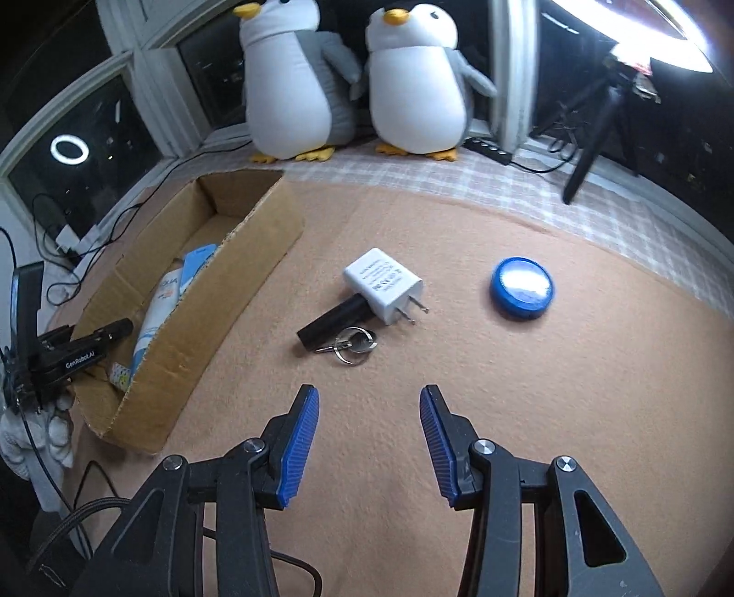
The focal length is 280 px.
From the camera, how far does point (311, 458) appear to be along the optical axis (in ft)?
0.517

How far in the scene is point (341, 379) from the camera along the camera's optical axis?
0.182 meters

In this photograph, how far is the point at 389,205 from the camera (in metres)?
0.262

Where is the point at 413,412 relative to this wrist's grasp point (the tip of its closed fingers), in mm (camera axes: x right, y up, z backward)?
(26, -20, -34)

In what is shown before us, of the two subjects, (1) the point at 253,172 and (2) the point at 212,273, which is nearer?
(2) the point at 212,273

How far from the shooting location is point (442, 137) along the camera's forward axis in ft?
0.890

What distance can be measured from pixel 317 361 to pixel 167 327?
0.105 m

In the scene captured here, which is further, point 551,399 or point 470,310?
point 470,310

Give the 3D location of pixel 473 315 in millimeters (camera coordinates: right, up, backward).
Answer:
(74, 2, -189)

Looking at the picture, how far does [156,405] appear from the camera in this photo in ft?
0.497

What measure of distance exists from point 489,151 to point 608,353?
275 millimetres

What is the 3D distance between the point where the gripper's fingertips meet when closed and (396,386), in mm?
47

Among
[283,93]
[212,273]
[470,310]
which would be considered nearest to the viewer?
[212,273]

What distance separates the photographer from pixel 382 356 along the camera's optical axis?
0.608 ft

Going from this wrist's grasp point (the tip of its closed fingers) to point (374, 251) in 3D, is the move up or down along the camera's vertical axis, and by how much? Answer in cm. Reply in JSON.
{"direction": "up", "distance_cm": 8.6}

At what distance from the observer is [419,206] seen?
255mm

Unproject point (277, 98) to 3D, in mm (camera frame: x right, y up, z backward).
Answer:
(-116, 282, -266)

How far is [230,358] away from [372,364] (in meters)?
0.112

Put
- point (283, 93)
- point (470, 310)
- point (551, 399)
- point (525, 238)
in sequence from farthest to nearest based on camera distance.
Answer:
1. point (283, 93)
2. point (525, 238)
3. point (470, 310)
4. point (551, 399)

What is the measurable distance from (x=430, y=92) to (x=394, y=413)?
0.309 meters

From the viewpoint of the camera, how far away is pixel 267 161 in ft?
1.202

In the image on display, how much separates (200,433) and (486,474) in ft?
0.646

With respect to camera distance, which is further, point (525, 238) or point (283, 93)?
point (283, 93)

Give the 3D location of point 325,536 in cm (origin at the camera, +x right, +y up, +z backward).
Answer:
(-2.6, -12.9, -13.1)

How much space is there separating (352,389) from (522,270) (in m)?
0.149

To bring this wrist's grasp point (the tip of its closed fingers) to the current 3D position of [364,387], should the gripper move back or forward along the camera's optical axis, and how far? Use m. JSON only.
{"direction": "forward", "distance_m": 0.047}

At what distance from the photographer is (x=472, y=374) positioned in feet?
0.555
